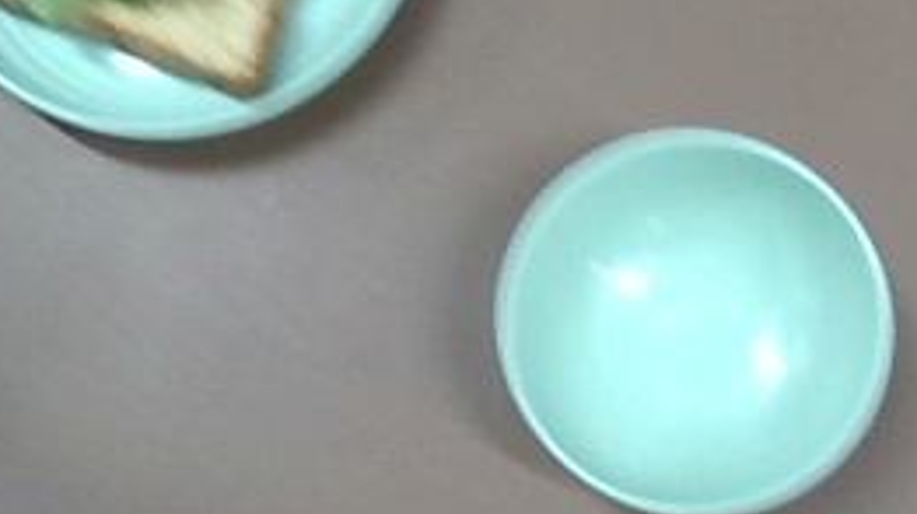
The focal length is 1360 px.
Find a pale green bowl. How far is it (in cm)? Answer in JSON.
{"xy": [694, 316], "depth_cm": 51.4}
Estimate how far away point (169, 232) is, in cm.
52.3
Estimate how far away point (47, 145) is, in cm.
52.5
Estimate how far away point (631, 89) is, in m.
0.532
